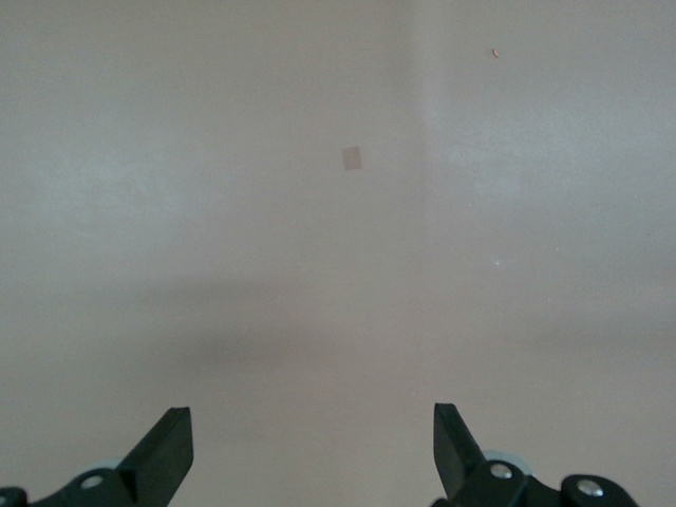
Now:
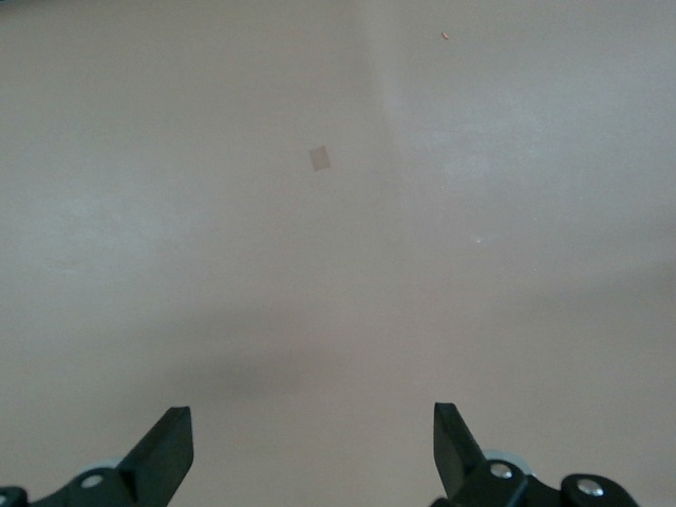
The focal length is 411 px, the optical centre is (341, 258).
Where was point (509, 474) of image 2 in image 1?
on the gripper
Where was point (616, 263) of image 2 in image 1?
[630, 305]
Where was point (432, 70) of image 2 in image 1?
[477, 86]
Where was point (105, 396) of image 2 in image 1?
[106, 361]
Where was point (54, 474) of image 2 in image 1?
[47, 429]
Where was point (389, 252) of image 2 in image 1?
[406, 262]
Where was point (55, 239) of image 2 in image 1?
[78, 200]
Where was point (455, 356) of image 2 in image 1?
[456, 373]
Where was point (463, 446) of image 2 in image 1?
on the gripper
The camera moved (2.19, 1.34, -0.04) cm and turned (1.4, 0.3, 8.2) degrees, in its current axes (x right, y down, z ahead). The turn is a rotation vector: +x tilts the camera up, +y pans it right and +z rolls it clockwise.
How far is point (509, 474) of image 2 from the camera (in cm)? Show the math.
Match in image 1: it moves with the camera, so can't triangulate
Estimated depth ≈ 10.0 cm
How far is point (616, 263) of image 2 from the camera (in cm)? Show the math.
Match in image 1: (630, 305)
Lens distortion: small
Without the rotation = (630, 305) rotated by (-1.4, -0.3, -8.2) degrees = (632, 273)
Shift in x = 632 − 616 = 16 px
Pixels from centre = 632 − 341 = 291 px
Depth = (focal length × move right − pixels from centre × move ahead) ÷ shift = (411 × 2.19 − 291 × (-0.04)) ÷ 16 = (900.09 − (-11.64)) ÷ 16 = 911.73 ÷ 16 = 57.0 cm
